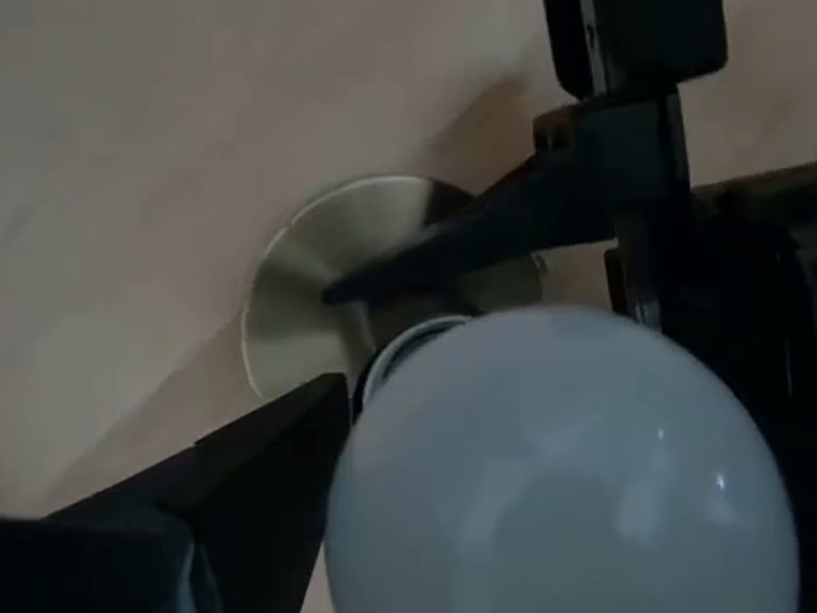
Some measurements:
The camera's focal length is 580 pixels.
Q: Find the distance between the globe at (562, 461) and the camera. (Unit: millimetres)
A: The globe at (562, 461) sits about 63 millimeters away.
